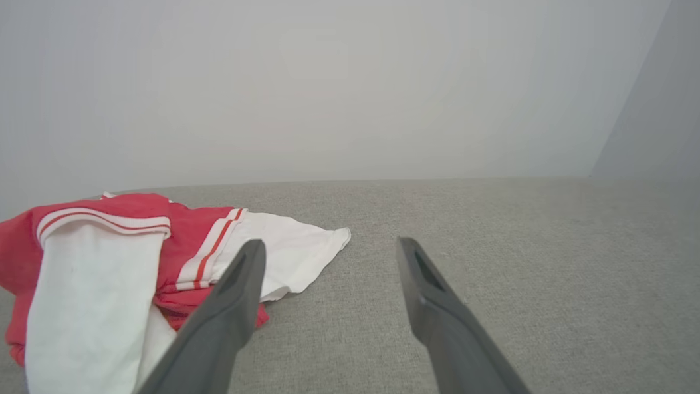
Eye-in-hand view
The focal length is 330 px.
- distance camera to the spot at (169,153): 53.7 cm.
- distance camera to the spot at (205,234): 28.1 cm.
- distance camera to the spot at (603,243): 32.2 cm.
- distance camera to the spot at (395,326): 23.3 cm.
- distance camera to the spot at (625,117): 70.0 cm.
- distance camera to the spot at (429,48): 54.8 cm.
